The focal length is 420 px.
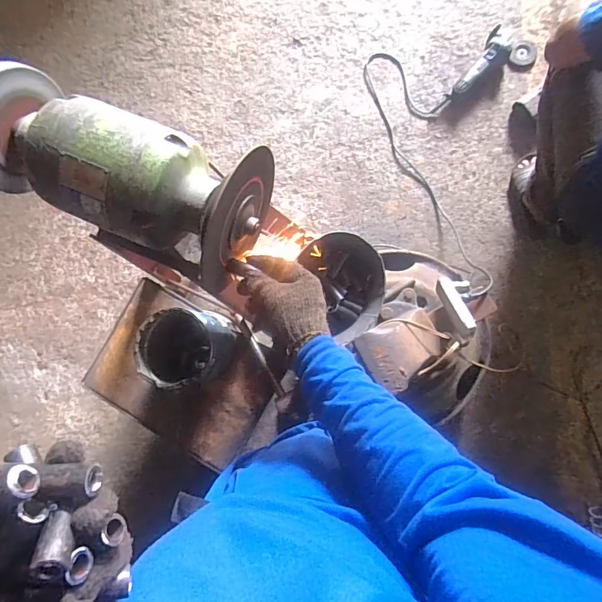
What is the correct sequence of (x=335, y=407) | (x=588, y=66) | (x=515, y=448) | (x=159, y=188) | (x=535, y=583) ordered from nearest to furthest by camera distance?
1. (x=535, y=583)
2. (x=335, y=407)
3. (x=159, y=188)
4. (x=588, y=66)
5. (x=515, y=448)

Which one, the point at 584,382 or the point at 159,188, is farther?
the point at 584,382

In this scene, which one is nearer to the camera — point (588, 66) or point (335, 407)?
point (335, 407)

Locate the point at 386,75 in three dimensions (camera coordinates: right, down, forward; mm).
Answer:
(300, -795, 1482)

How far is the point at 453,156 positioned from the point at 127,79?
124.4 cm

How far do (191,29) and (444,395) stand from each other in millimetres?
1583

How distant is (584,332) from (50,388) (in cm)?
180.2

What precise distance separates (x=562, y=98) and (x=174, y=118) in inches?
48.83

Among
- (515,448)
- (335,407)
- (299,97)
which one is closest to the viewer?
(335,407)

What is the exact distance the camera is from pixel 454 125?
1.46 meters

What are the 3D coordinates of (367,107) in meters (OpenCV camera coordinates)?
(0.233, -0.681, 1.481)

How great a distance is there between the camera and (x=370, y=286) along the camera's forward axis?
102.3 cm

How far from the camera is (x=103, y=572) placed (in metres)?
0.29

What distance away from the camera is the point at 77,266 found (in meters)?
1.52

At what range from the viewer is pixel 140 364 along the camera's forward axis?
0.94m

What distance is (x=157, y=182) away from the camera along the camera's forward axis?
0.51 meters

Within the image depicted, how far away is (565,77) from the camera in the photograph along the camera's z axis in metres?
1.08

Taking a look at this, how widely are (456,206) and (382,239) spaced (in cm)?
26.9

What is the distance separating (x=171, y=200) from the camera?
0.53 meters

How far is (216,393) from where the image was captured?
1.08 m

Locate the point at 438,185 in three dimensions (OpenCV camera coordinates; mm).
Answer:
(469, -393, 1429)

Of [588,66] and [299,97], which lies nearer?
[588,66]

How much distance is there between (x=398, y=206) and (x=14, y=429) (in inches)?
60.06
